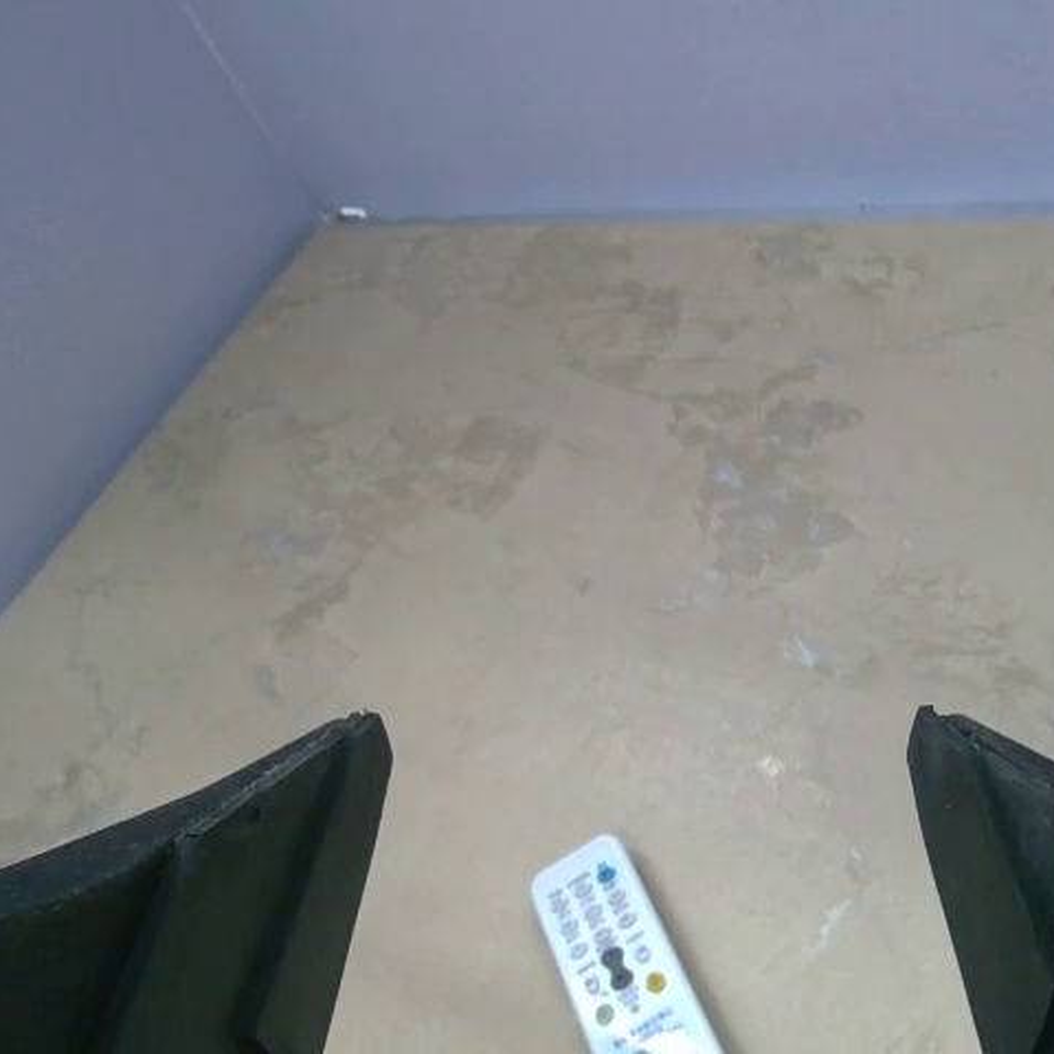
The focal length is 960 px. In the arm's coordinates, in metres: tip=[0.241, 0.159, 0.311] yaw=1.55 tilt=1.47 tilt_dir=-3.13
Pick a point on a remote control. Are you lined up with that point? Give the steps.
Remote control: pixel (607, 938)
Where the gripper would land if lowered straight down: (900, 1040)
Offset right in the image ≈ -0.117 m
Offset up in the image ≈ 0.044 m
Image right, in the arm's axes = (cos(yaw), sin(yaw)) = (cos(1.55), sin(1.55)) = (0.021, 1.000)
Image up, in the arm's axes = (-sin(yaw), cos(yaw)) = (-1.000, 0.021)
Move = offset right · image right + offset up · image up = -0.117 · (0.021, 1.000) + 0.044 · (-1.000, 0.021) = (-0.046, -0.116) m
New position = tip + move = (0.241, 0.159) + (-0.046, -0.116) = (0.195, 0.043) m
Length of the move = √((-0.046)² + (-0.116)²) = 0.125 m
Lined up (within 0.02 m)? 0.125 ≥ 0.02, so no
